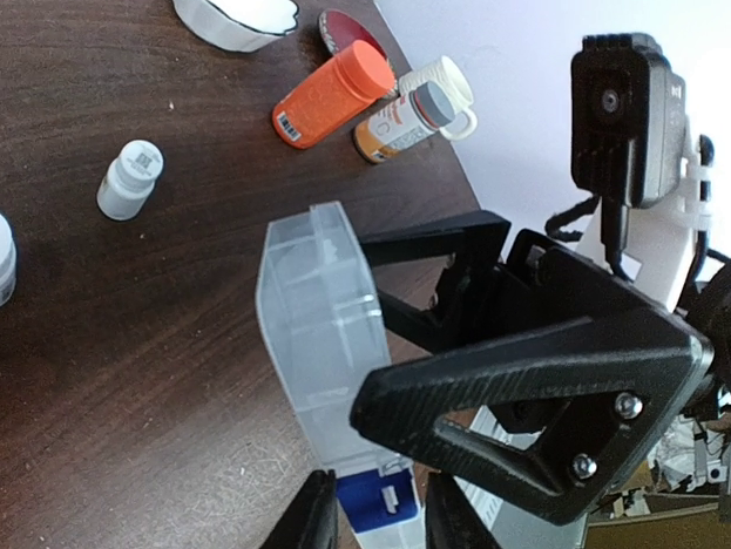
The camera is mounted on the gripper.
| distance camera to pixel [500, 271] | 0.16 m |
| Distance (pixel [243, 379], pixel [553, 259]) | 0.20 m |
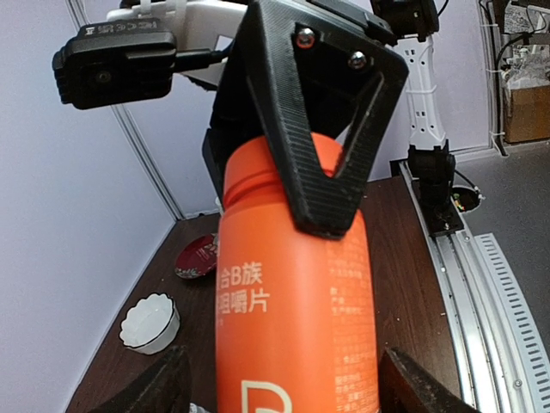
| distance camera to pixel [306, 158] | 0.08 m |
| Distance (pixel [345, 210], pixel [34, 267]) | 0.67 m |
